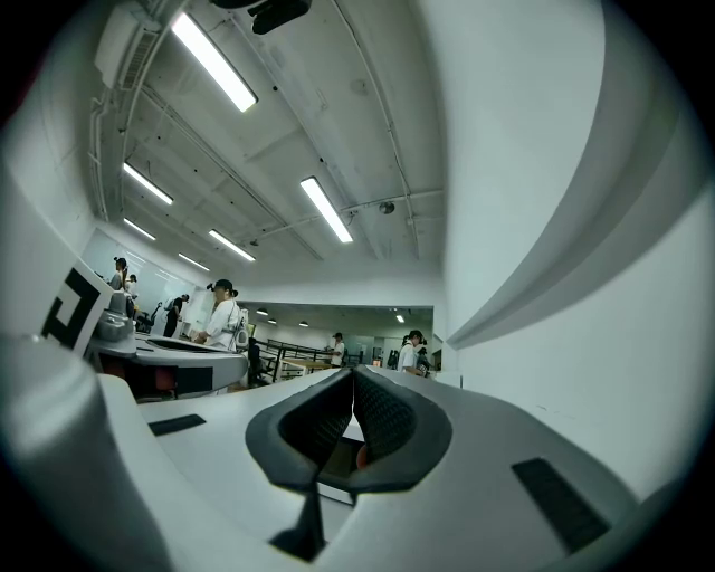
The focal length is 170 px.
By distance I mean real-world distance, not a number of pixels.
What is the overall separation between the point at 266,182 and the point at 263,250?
8.465ft

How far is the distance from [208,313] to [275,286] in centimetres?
358.0

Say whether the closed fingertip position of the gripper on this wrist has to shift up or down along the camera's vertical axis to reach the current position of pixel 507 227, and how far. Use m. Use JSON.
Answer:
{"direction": "up", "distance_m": 0.255}

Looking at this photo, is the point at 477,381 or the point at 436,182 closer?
the point at 477,381

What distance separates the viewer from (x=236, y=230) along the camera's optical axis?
12.404ft

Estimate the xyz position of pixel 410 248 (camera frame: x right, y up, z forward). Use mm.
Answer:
(1035, 653, 3120)

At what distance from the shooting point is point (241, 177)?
217.9cm

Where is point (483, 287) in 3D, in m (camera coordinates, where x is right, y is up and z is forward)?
(0.697, -0.028, 0.804)

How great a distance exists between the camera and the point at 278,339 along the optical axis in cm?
543.3

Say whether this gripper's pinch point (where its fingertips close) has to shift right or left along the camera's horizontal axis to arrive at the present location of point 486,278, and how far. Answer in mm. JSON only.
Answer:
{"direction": "right", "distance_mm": 681}

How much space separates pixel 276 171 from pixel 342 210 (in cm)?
119.0

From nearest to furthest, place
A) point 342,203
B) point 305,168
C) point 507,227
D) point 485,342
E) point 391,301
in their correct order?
point 507,227
point 485,342
point 305,168
point 342,203
point 391,301

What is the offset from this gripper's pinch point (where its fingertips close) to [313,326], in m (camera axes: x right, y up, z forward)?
(-1.408, -1.397, 5.236)

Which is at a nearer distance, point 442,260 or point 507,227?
point 507,227

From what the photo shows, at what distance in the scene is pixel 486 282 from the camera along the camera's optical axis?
2.467ft

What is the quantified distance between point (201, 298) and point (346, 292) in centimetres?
583.6

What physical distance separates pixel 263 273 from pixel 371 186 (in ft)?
14.080

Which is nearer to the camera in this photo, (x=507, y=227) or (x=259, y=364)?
(x=507, y=227)

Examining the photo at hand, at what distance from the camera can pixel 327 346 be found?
482.3cm

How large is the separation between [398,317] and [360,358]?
5.561ft

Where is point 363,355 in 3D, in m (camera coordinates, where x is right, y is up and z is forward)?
(0.216, -2.247, 4.930)

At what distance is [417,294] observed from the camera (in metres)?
2.952

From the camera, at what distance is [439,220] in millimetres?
2220

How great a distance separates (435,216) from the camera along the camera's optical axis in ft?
7.046

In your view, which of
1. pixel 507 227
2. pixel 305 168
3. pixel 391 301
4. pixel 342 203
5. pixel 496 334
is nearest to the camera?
pixel 507 227

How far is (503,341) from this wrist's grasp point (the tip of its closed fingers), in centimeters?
116.9

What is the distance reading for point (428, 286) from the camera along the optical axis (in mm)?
2932
